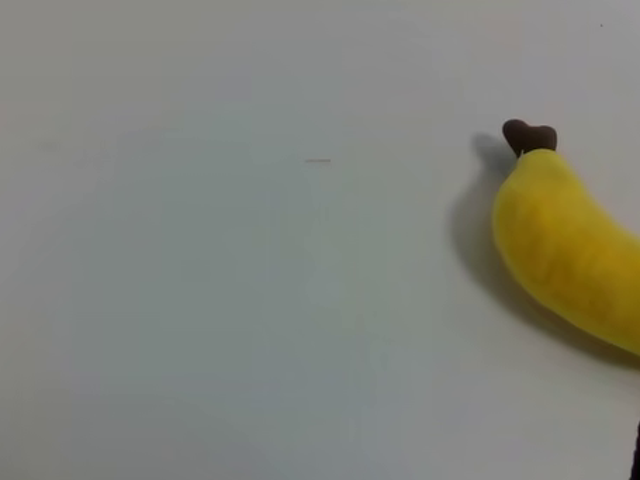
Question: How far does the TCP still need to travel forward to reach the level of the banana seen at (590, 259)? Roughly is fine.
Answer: 24 cm more.

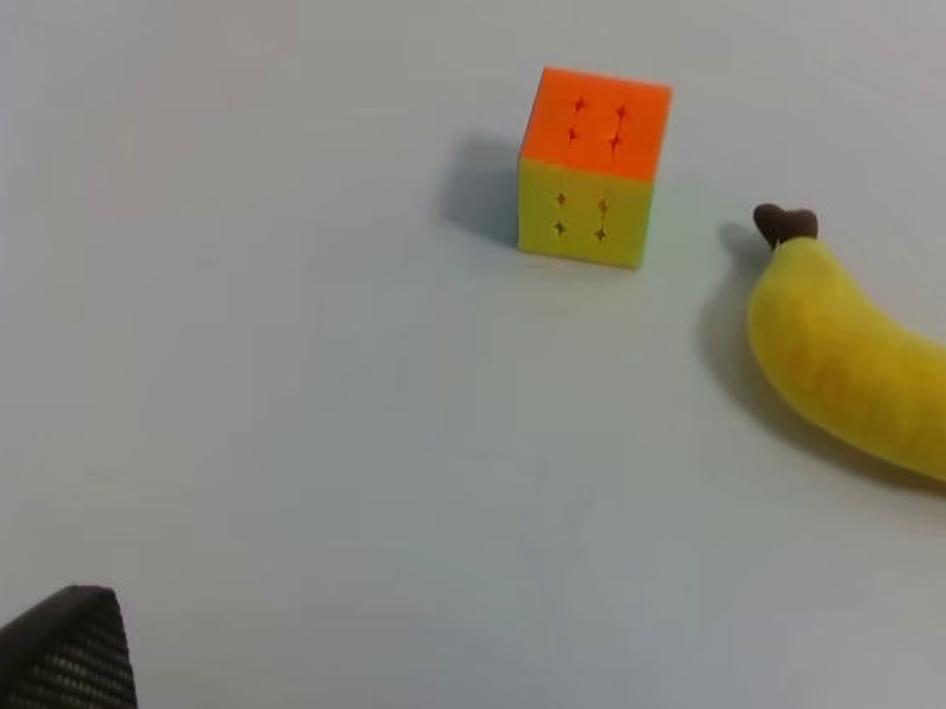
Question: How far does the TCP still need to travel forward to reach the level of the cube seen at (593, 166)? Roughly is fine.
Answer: 31 cm more.

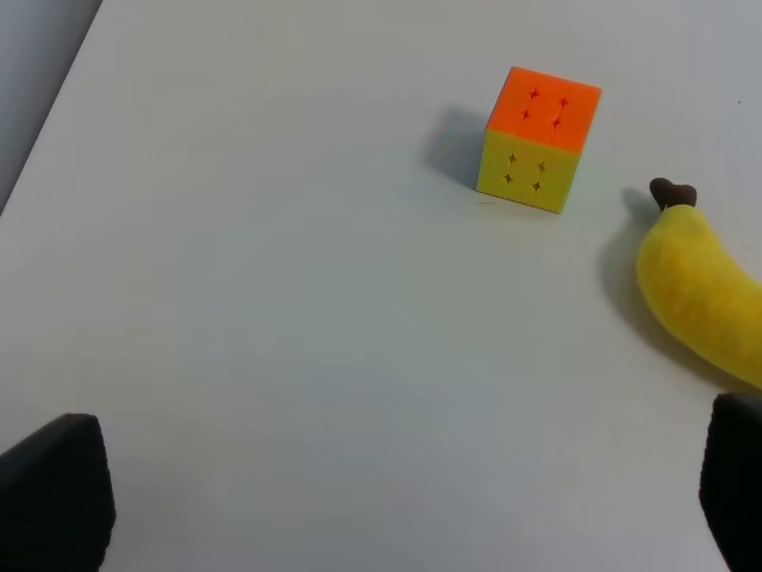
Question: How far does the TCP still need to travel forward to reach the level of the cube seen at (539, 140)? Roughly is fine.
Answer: 30 cm more.

